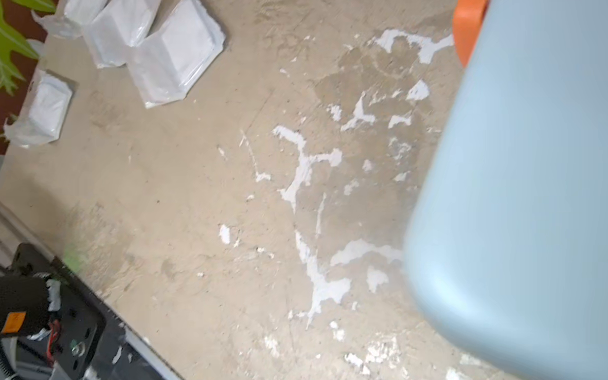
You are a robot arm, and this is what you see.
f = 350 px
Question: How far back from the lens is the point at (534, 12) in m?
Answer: Roughly 0.076 m

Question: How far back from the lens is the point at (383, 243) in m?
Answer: Roughly 0.244 m

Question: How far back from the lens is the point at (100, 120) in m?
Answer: Roughly 0.432 m

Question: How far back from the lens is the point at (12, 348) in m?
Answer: Roughly 0.386 m

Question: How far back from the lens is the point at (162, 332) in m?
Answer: Roughly 0.320 m

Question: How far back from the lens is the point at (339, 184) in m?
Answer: Roughly 0.269 m

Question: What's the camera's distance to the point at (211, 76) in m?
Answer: Roughly 0.357 m

